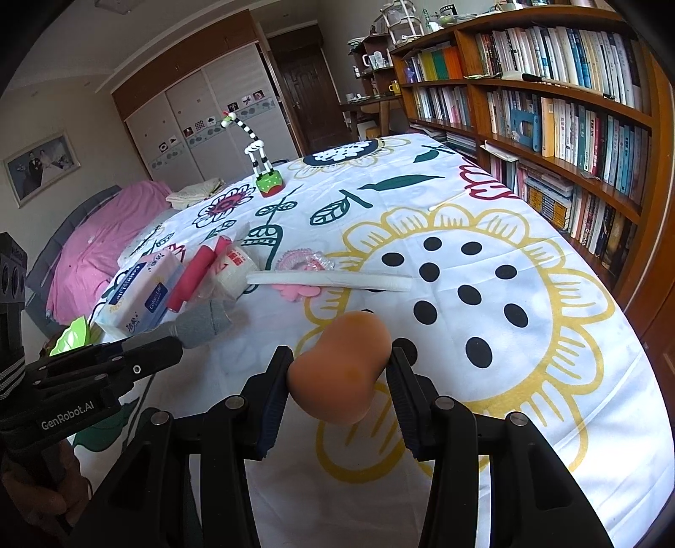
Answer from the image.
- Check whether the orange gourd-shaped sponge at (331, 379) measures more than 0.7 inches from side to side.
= yes
